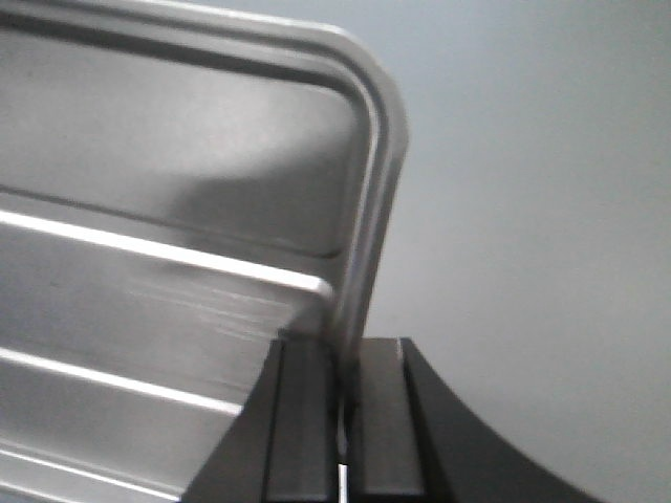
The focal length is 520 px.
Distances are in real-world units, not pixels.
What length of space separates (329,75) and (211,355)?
7.6cm

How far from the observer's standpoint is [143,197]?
12.4 cm

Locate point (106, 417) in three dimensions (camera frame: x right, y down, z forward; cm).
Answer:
(-6.3, 5.1, 14.4)

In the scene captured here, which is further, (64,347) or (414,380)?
(64,347)

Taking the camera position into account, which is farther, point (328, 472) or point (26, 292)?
point (26, 292)

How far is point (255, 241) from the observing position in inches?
4.80

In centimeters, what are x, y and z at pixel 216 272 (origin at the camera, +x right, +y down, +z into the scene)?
(-2.9, 0.9, 12.6)

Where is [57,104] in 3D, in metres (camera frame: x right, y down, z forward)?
(-0.065, -0.031, 0.122)

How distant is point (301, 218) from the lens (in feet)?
0.384

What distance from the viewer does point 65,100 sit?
4.76 inches

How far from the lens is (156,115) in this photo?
0.117 meters

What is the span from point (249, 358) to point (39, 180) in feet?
0.223

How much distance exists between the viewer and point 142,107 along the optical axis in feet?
0.384

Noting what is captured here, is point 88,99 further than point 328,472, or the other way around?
point 88,99

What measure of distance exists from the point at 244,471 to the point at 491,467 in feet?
0.111

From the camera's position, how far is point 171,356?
13.6cm

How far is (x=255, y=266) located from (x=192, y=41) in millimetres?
51

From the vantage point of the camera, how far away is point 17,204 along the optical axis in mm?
132

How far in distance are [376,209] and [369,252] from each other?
1.0 centimetres

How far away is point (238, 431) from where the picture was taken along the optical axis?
3.26 inches
